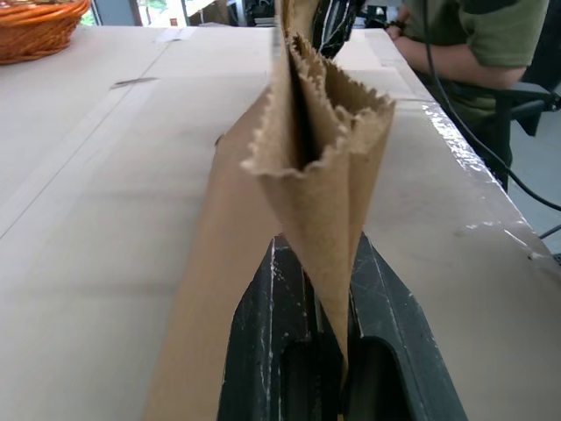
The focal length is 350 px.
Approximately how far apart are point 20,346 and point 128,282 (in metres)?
0.056

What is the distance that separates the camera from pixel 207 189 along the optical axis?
0.264 metres

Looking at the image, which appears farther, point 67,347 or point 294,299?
point 67,347

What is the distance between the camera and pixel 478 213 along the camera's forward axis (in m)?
0.248

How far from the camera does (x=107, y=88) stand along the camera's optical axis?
41.3 cm

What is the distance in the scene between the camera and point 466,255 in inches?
8.53

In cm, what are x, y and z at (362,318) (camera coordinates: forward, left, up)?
(6.0, -1.4, -1.9)

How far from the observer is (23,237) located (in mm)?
226

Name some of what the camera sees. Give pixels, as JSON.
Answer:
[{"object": "folded paper", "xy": [320, 132]}]

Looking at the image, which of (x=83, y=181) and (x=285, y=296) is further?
(x=83, y=181)

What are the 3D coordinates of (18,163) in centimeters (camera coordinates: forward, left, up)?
(29.0, 22.0, 4.0)

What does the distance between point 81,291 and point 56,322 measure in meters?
0.020

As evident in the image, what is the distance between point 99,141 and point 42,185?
71 millimetres

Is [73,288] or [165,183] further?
[165,183]

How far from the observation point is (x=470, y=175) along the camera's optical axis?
0.286m

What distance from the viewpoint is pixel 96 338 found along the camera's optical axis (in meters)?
0.172

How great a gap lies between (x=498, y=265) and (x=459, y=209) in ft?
0.176

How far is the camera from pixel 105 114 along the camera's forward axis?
14.27 inches
